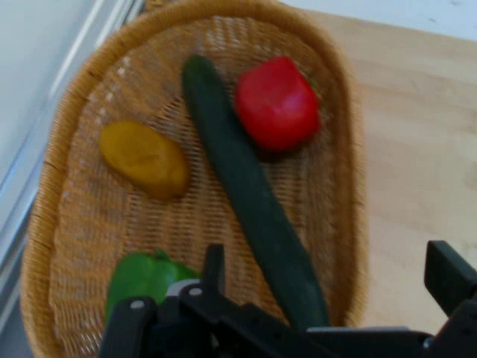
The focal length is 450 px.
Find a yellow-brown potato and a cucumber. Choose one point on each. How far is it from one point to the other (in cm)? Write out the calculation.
Yellow-brown potato: at (150, 159), depth: about 38.1 cm
Cucumber: at (282, 257), depth: about 33.1 cm
Gap in the image plane: about 13.0 cm
Depth gap = 38.1 - 33.1 = 5.0 cm
Total distance = sqrt(gap in the image plane^2 + depth gap^2) = sqrt(13.0^2 + 5.0^2) = 13.9 cm
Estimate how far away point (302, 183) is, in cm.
39.7
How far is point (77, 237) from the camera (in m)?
0.401
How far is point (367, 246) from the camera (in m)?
0.304
